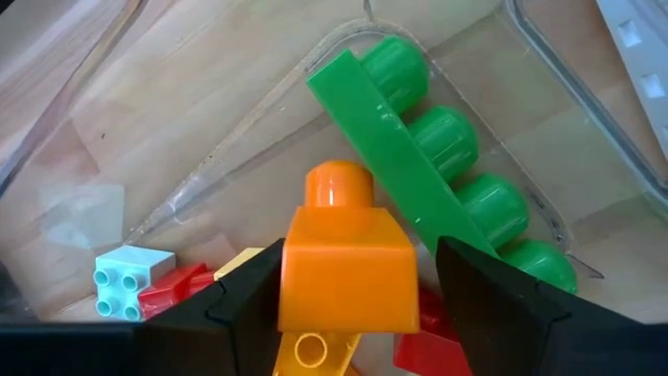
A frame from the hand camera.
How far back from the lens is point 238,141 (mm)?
Approximately 165 millimeters.

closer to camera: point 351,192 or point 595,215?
Point 351,192.

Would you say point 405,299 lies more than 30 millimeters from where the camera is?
Yes.

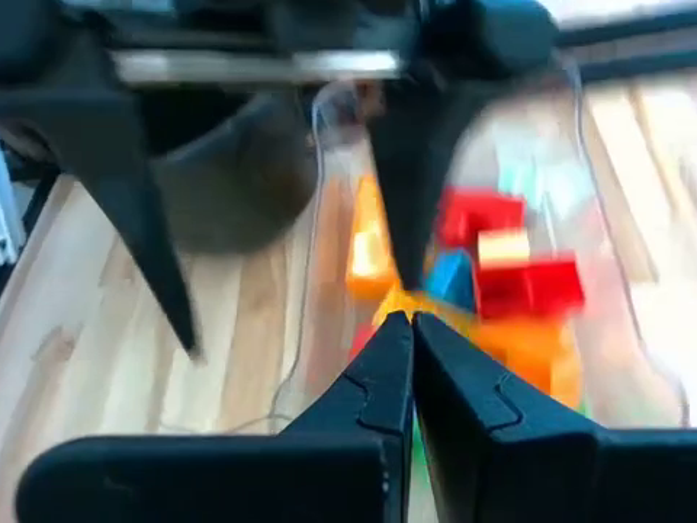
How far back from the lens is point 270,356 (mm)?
Approximately 344 millimeters.

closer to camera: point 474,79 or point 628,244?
Point 474,79.

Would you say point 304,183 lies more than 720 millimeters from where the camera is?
No.

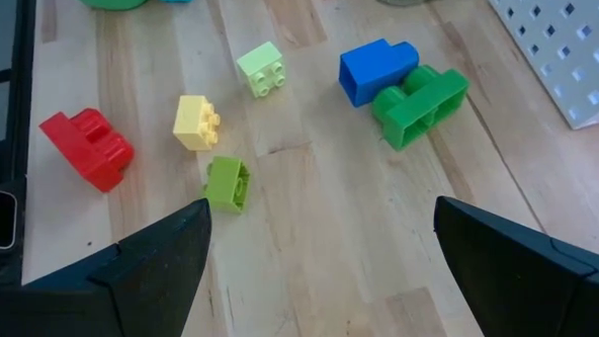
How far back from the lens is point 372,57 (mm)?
Approximately 247 millimeters.

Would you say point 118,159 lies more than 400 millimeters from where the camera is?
No.

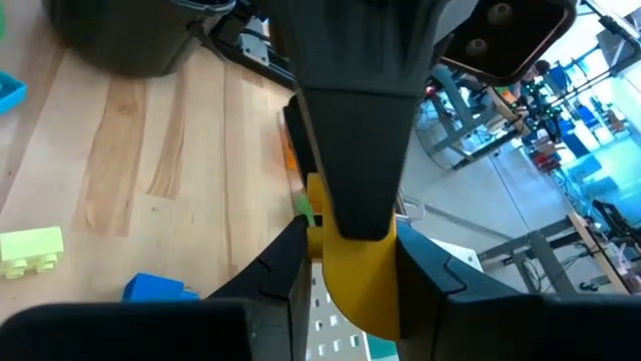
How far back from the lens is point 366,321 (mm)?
Approximately 82 millimeters.

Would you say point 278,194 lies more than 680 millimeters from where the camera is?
No.

